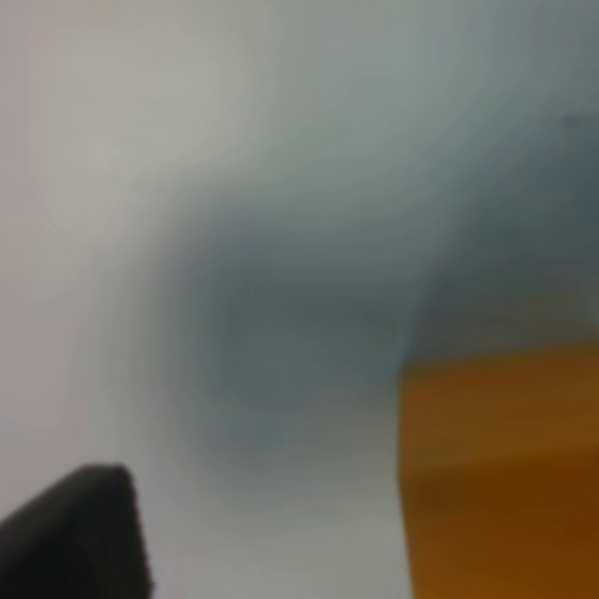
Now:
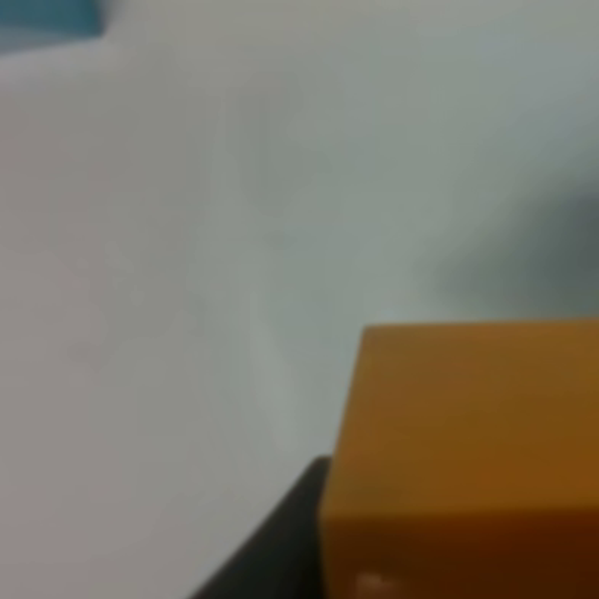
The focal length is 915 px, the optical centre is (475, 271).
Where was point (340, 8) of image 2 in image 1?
out of view
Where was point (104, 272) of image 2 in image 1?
out of view
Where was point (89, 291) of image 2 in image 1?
out of view
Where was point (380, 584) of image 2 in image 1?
moved
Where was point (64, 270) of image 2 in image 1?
out of view
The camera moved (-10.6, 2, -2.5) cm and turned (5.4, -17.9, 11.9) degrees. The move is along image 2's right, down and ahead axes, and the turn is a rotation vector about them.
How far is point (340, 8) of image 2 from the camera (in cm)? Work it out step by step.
Match in image 1: out of view, so can't triangulate
Estimated depth ≈ 20.7 cm
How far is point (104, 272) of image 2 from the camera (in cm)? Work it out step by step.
Match in image 1: out of view, so can't triangulate
Estimated depth ≈ 22.8 cm
